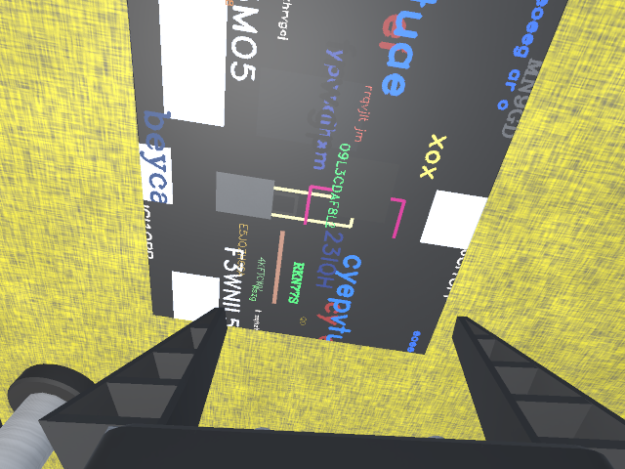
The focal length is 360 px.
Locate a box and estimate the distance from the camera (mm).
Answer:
[324, 154], 160 mm

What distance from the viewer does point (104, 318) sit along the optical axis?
1.113 feet

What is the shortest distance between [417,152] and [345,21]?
6.0cm

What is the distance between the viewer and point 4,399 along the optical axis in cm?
40.4

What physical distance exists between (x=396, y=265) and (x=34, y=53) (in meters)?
0.26

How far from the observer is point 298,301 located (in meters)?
0.20

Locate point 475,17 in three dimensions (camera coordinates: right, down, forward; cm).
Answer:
(6.0, -8.0, 13.3)

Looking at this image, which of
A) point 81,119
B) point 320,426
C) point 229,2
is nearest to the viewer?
point 229,2

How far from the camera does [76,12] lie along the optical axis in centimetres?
22.2

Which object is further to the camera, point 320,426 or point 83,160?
point 320,426

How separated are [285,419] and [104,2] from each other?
39.7 cm

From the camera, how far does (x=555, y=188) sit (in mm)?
259

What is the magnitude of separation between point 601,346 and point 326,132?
0.34 meters

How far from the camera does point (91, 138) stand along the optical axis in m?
0.26

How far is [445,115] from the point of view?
0.15 meters

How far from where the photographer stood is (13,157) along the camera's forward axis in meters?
0.27

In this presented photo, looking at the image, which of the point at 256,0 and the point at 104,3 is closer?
the point at 256,0

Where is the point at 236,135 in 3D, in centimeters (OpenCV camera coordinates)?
(-3.3, -4.3, 15.8)
